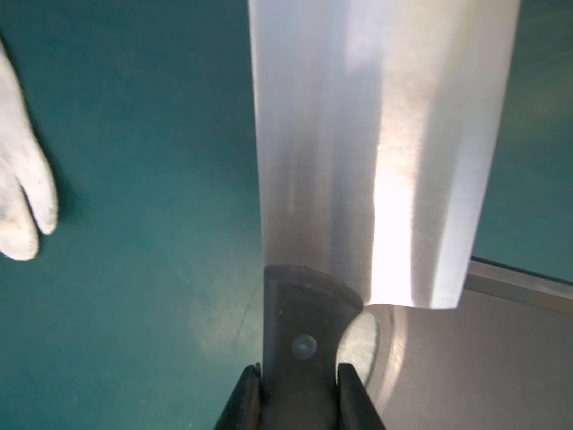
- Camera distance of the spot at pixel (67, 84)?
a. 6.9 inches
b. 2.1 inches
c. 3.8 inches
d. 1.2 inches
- a
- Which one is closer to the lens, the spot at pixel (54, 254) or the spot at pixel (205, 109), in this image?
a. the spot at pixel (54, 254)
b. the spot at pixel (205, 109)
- b
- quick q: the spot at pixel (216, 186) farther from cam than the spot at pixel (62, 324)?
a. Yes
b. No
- b
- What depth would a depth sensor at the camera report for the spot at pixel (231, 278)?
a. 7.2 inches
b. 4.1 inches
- a
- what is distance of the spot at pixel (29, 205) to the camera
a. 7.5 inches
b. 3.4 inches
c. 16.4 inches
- a
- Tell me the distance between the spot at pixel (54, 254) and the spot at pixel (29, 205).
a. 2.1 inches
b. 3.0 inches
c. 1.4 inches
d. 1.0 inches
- c
